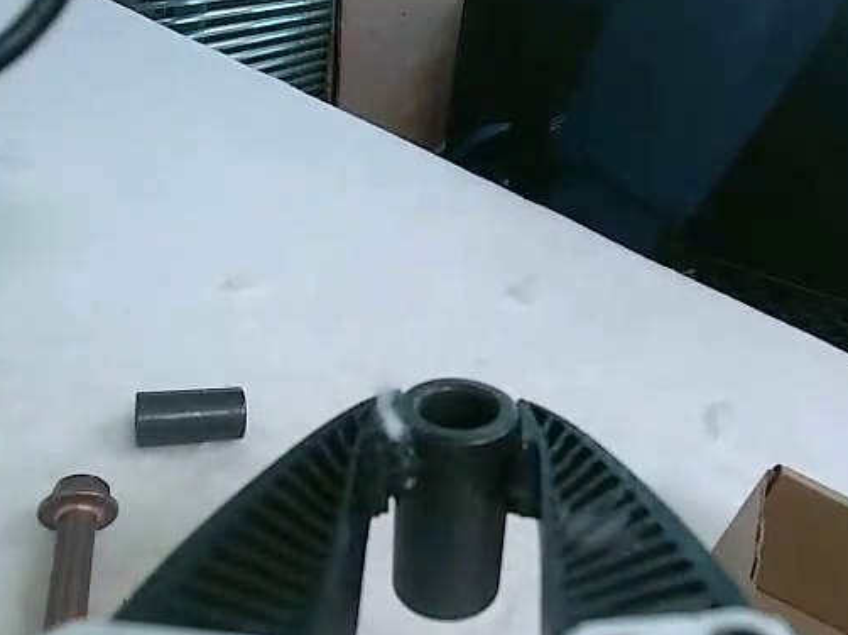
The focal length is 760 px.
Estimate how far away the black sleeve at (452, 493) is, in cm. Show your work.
Actual size ≈ 4.2 cm
Edges: (452, 379), (452, 618)
Size in the image = 618 - 379 = 239 px
Depth = focal length · actual size / size in the image = 760 · 4.2 / 239 = 13.4 cm
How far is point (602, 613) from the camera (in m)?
0.085
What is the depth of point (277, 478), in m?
0.109
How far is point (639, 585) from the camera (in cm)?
9.0
